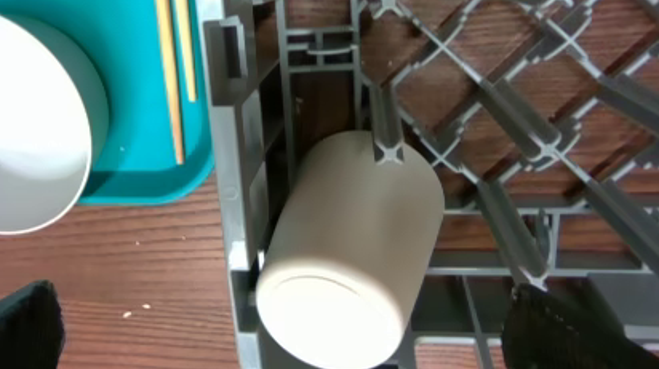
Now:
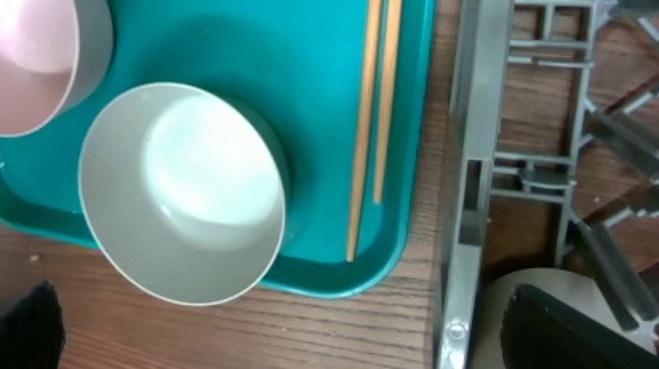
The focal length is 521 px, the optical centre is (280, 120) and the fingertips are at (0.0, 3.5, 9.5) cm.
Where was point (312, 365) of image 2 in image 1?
[171, 271]
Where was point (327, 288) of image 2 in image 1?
[163, 193]
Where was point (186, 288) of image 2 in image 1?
[13, 218]
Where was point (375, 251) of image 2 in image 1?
[200, 149]
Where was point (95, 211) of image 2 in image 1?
out of view
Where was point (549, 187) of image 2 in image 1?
[332, 53]
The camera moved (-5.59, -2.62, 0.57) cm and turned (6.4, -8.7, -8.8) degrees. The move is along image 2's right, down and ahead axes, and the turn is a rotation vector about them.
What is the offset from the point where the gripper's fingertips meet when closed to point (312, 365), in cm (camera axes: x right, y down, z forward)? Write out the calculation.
Same point in image 1: (171, 271)
Lens distortion: small
Corrected for the turn = (171, 271) rotated by (-6.4, 8.7, 8.8) degrees = (222, 319)
Shift in x = 222 - 312 = -90 px
Pixels from centre = 222 - 280 = -58 px
Depth = (focal length * move right - pixels from centre * move ahead) / shift = (521 * (-5.59) - (-58) * 0.57) / (-90) = (-2912.39 - (-33.06)) / (-90) = -2879.33 / (-90) = 32.0 cm
Right of the camera = (x - centre x) * depth / focal length = (312 - 280) * 32.0 / 521 = 2.0 cm
Down from the camera = (y - centre y) * depth / focal length = (365 - 120) * 32.0 / 521 = 15.0 cm
Offset = (right, down, depth) - fingertips = (2.0, 15.0, 32.0) - (0.0, 3.5, 9.5) = (2.0, 11.5, 22.5) cm
Is that point where the fingertips would close? no
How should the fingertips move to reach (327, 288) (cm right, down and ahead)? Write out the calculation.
Same point in image 1: (163, 193)
Lens distortion: small
Corrected for the turn = (163, 193) rotated by (-6.4, 8.7, 8.8) degrees = (228, 238)
Shift in x = 228 - 327 = -99 px
Pixels from centre = 228 - 280 = -52 px
Depth = (focal length * move right - pixels from centre * move ahead) / shift = (521 * (-5.59) - (-52) * 0.57) / (-99) = (-2912.39 - (-29.64)) / (-99) = -2882.75 / (-99) = 29.1 cm
Right of the camera = (x - centre x) * depth / focal length = (327 - 280) * 29.1 / 521 = 2.6 cm
Down from the camera = (y - centre y) * depth / focal length = (288 - 120) * 29.1 / 521 = 9.4 cm
Offset = (right, down, depth) - fingertips = (2.6, 9.4, 29.1) - (0.0, 3.5, 9.5) = (2.6, 5.9, 19.6) cm
Is that point where the fingertips would close? no
